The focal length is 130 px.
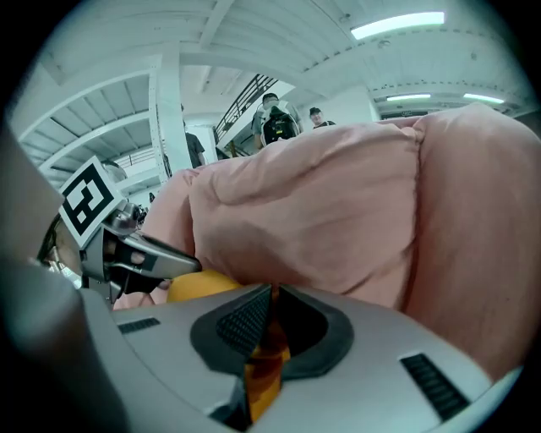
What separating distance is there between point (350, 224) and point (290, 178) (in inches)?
2.59

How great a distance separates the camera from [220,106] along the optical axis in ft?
11.652

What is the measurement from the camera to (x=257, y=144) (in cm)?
130.4

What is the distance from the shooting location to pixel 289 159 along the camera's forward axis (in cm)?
11.5

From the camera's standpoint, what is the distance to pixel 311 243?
106 millimetres

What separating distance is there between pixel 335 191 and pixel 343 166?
0.91 inches

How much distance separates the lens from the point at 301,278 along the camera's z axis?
113 millimetres

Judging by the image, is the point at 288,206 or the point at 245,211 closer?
the point at 288,206

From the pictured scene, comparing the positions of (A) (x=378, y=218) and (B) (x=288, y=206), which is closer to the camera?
(A) (x=378, y=218)

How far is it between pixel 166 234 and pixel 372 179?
13.48 inches

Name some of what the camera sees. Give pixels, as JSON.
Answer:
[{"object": "cushion", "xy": [199, 286]}]

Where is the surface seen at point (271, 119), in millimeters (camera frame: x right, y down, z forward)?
(-7, -888, 968)

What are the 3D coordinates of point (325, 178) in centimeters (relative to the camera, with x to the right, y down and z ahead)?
(4.4, -3.4, 10.0)

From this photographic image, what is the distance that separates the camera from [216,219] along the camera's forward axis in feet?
0.571

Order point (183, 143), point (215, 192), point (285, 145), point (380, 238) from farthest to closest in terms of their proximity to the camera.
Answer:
point (183, 143)
point (215, 192)
point (285, 145)
point (380, 238)

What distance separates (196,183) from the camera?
0.709ft

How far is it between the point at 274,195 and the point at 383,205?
0.096m

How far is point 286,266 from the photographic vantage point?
121 mm
